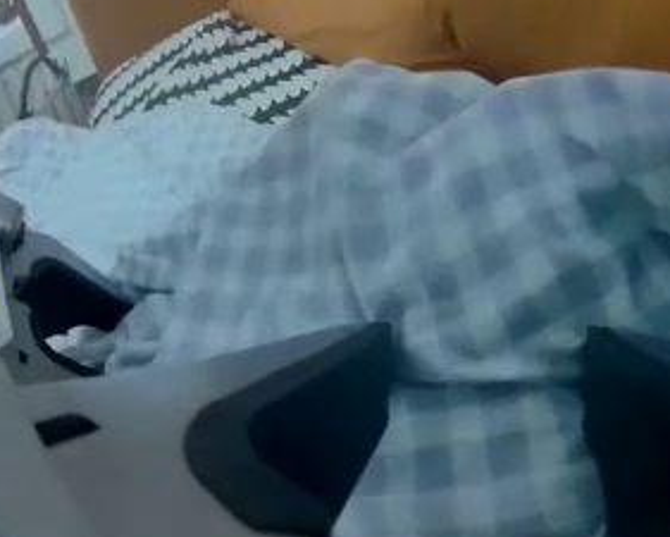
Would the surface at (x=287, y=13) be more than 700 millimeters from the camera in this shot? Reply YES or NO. NO
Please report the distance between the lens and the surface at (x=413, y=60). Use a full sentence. Seen from the camera, the surface at (x=413, y=60) lies at a depth of 294 millimeters.
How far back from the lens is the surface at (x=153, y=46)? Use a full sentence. The depth of the surface at (x=153, y=46) is 494 millimeters.
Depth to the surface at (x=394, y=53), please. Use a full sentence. The surface at (x=394, y=53) has a depth from the camera of 304 millimeters.
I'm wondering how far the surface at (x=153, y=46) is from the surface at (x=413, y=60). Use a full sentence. The distance of the surface at (x=413, y=60) from the surface at (x=153, y=46) is about 425 millimeters.
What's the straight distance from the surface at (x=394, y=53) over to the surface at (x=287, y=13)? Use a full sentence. Between the surface at (x=394, y=53) and the surface at (x=287, y=13), the distance is 181 millimeters.
